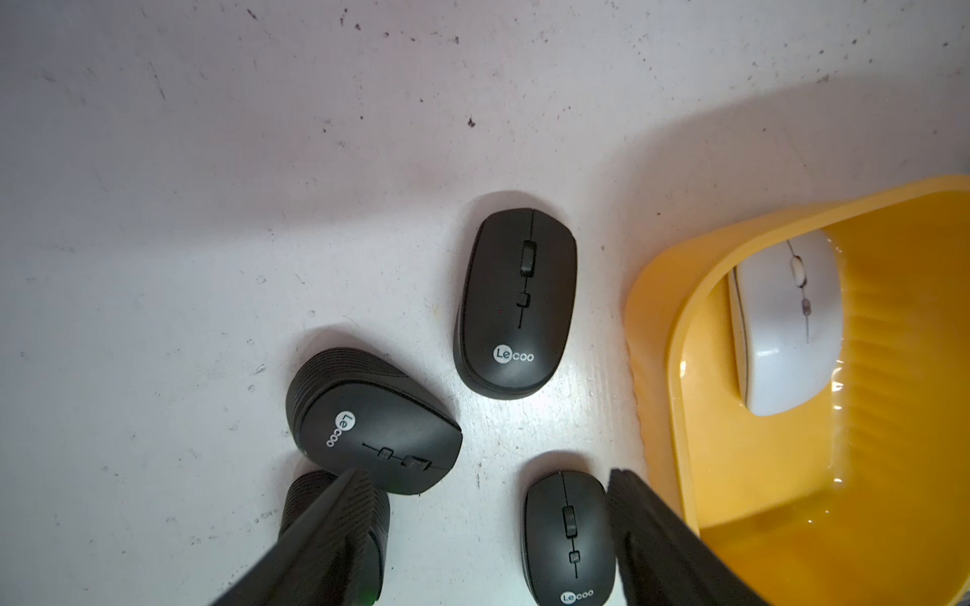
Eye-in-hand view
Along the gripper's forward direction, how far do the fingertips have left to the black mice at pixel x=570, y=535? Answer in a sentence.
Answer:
The approach-axis offset between the TCP and the black mice at pixel x=570, y=535 is 6.0 cm.
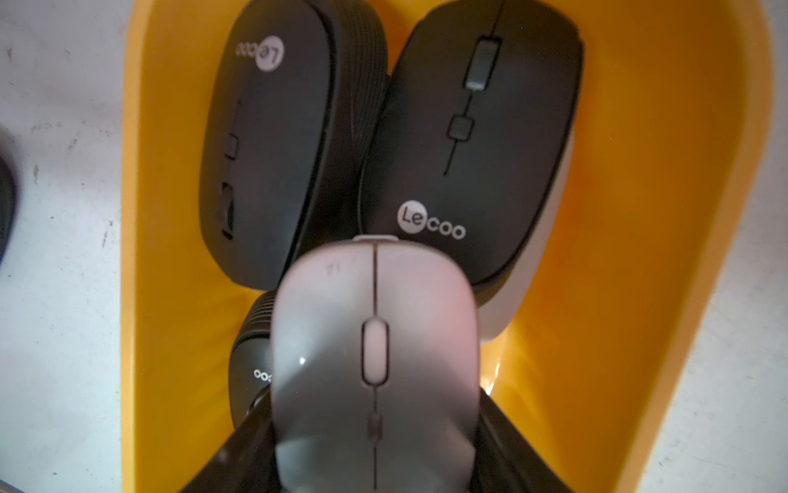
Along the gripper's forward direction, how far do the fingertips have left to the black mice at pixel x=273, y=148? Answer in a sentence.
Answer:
The approach-axis offset between the TCP and the black mice at pixel x=273, y=148 is 2.3 cm.
